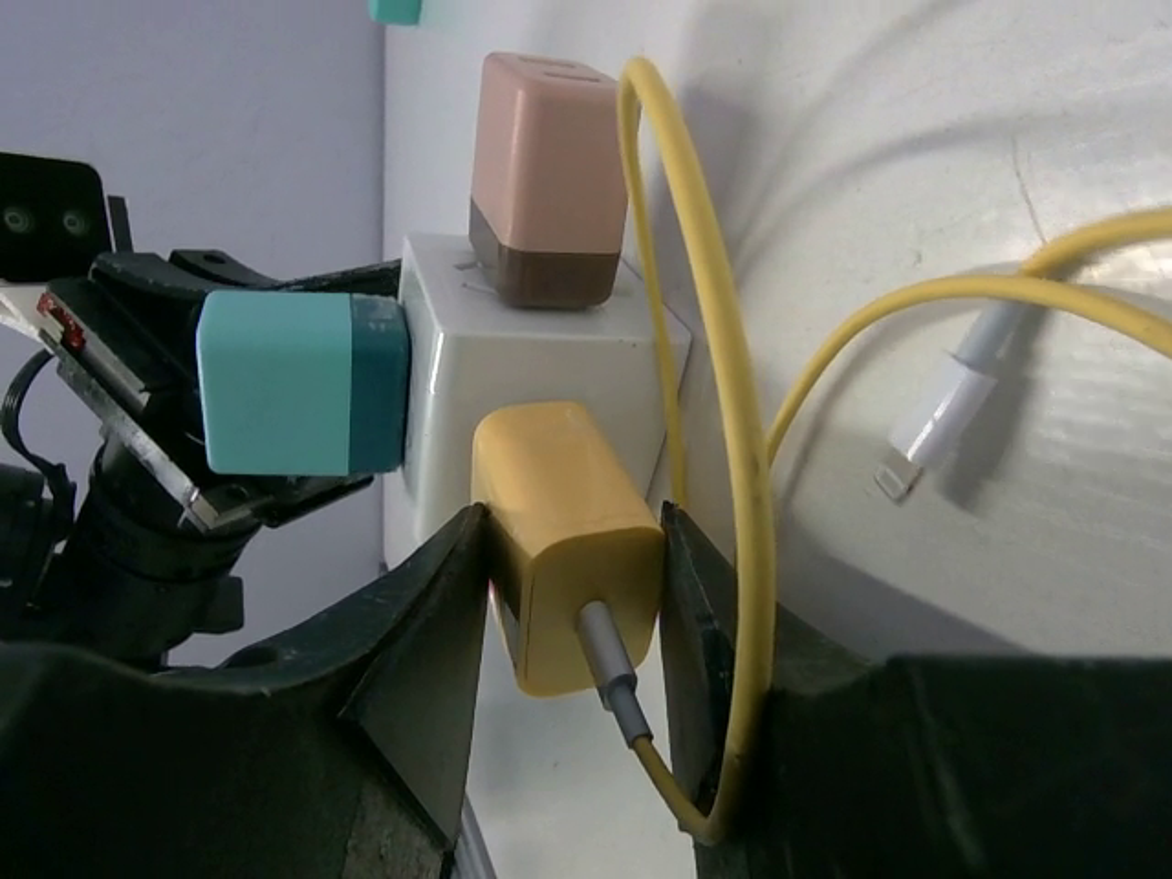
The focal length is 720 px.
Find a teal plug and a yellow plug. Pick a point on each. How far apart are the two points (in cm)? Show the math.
Teal plug: at (303, 370), depth ≈ 16.8 cm
Yellow plug: at (575, 530), depth ≈ 12.4 cm
Difference in the image plane ≈ 7.3 cm
Depth difference = 16.8 - 12.4 = 4.4 cm
Total distance = sqrt(difference in the image plane^2 + depth difference^2) = sqrt(7.3^2 + 4.4^2) = 8.5 cm
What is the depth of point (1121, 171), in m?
0.078
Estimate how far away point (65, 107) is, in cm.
62.7
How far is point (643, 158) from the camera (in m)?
0.186
